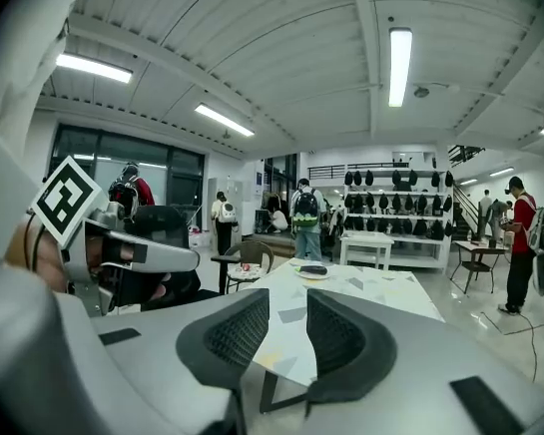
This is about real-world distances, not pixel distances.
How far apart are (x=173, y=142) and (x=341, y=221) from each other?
430.7cm

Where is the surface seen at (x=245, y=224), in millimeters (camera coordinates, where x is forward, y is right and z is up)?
(4398, -789, -217)

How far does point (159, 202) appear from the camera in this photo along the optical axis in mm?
3177

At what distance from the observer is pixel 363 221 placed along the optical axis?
93.48 inches

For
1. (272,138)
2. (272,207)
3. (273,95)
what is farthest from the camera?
(272,207)

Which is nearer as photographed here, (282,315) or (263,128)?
(282,315)

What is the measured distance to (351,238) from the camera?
153.2 cm

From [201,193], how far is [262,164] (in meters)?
2.629

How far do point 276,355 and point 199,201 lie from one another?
171.37 inches

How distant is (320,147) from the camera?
11.058 ft

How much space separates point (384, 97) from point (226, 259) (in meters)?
2.934

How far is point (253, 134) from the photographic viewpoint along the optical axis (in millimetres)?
2713

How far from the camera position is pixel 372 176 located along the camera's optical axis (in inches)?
88.30

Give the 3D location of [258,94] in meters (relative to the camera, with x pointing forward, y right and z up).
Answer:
(1.981, -0.255, 1.925)

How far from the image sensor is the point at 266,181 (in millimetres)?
5824

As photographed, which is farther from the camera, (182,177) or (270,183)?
(270,183)

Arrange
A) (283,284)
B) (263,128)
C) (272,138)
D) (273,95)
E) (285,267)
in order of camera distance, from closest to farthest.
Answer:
(283,284), (285,267), (273,95), (263,128), (272,138)

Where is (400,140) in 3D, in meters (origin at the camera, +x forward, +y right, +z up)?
(2.293, 2.650, 1.630)

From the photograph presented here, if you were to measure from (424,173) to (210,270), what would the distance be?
13.368 ft

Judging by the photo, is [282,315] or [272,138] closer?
[282,315]

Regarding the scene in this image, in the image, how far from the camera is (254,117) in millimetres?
2399

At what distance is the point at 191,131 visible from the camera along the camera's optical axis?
124.17 inches

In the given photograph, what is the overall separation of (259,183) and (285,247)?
9.429 feet
